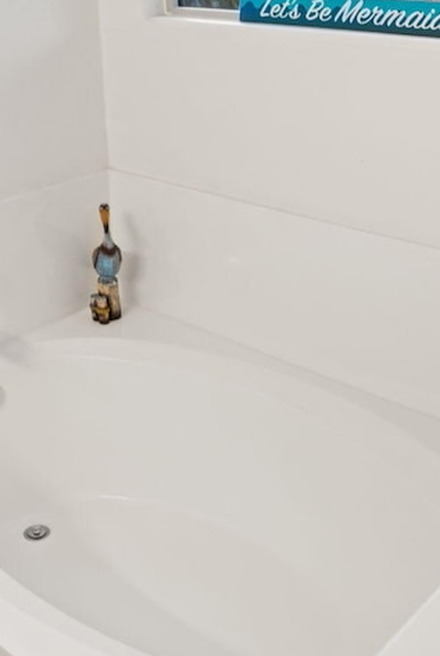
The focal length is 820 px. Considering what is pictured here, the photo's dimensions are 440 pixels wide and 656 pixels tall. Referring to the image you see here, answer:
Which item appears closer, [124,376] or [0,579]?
[0,579]

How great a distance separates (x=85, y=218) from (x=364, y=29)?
2.74 feet

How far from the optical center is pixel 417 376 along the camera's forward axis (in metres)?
1.71

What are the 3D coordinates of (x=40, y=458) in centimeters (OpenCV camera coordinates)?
(-45, 33, 204)

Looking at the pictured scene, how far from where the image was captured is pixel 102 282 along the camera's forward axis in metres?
2.11

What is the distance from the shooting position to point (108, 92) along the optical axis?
6.82 feet

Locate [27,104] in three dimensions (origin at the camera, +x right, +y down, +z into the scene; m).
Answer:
(-0.44, -0.50, 1.93)

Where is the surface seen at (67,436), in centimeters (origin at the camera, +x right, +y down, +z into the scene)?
(-39, 27, 206)

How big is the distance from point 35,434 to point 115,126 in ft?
2.58

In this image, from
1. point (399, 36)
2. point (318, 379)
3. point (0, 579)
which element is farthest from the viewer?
point (318, 379)

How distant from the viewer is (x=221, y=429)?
191cm

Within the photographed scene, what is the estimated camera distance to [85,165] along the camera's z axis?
210cm

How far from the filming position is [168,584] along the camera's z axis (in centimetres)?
180

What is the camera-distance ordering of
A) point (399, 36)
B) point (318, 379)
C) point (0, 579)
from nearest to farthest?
1. point (0, 579)
2. point (399, 36)
3. point (318, 379)

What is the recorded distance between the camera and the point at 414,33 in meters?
1.57

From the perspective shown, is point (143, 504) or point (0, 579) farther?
point (143, 504)

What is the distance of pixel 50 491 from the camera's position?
2.04 metres

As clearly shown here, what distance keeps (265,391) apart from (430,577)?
53cm

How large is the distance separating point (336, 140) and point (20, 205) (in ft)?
2.48

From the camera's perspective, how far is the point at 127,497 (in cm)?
205

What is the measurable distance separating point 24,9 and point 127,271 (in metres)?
0.66

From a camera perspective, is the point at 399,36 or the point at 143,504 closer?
the point at 399,36

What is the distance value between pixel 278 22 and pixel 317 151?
0.26m
